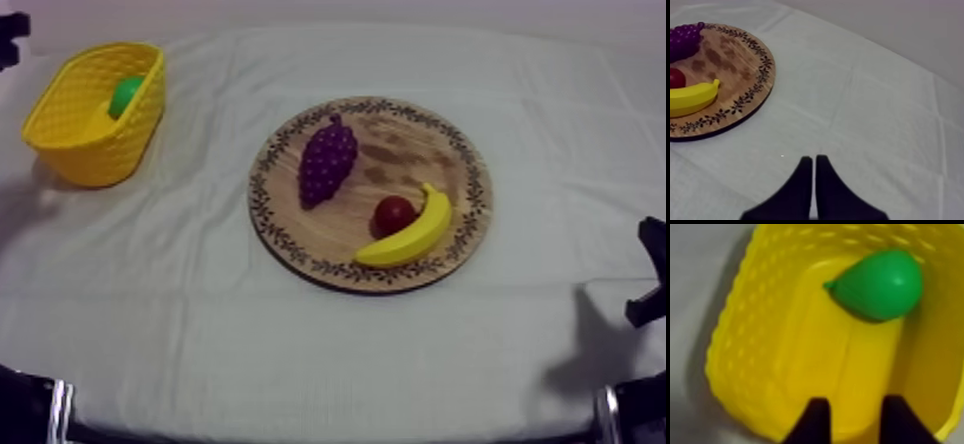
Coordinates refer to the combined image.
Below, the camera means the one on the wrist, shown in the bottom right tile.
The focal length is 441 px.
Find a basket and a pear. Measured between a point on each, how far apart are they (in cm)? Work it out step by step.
Basket: at (753, 310), depth ≈ 37.8 cm
Pear: at (878, 285), depth ≈ 41.1 cm
Difference across the image ≈ 11.3 cm
Depth difference = 41.1 - 37.8 = 3.3 cm
Distance = √(difference across the image² + depth difference²) = √(11.3² + 3.3²) = 11.8 cm
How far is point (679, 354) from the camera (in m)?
0.428
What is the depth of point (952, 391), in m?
0.317
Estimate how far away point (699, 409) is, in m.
0.408
